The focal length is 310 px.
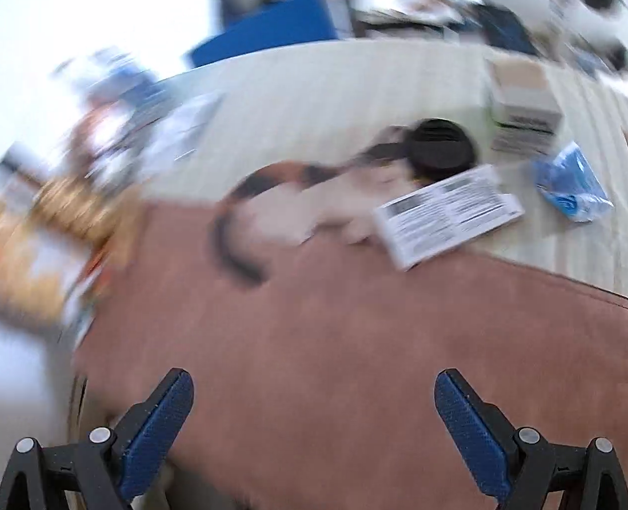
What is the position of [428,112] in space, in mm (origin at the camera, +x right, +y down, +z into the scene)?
(124, -158, 294)

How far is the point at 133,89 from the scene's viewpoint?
1.586ft

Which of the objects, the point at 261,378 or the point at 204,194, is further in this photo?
the point at 204,194

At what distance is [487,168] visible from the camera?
0.250 metres

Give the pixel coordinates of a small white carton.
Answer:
[524,104]

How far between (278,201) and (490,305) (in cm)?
22.0

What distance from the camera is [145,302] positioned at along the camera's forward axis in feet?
1.028

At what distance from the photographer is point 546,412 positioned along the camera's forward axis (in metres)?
0.160

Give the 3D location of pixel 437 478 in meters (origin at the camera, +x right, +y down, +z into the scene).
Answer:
(0.093, 0.164, 0.168)

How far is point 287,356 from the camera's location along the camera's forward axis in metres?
0.243

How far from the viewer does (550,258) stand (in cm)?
20.4

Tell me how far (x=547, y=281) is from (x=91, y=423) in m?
0.916

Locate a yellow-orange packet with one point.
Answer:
[20, 254]

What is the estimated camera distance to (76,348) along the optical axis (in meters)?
0.327

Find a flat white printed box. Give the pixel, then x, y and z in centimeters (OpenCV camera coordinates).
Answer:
(450, 214), at (11.8, -3.7, 24.6)

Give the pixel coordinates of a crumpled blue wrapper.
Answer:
(571, 189)

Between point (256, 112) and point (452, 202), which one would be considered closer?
point (452, 202)

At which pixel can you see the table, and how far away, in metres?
(335, 89), 0.348 metres

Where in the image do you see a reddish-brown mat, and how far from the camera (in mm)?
(359,369), 222 mm

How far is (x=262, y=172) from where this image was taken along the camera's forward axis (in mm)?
328

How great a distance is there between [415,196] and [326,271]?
10.5cm

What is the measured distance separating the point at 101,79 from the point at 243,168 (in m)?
0.471
